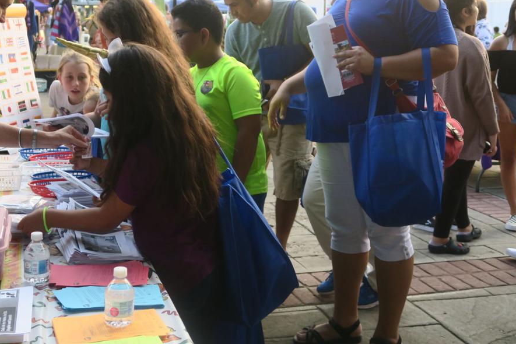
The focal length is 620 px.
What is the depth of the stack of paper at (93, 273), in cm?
184.6
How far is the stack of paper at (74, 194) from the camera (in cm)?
261.9
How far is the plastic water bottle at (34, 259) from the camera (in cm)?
180.7
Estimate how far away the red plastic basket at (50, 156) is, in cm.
364.1
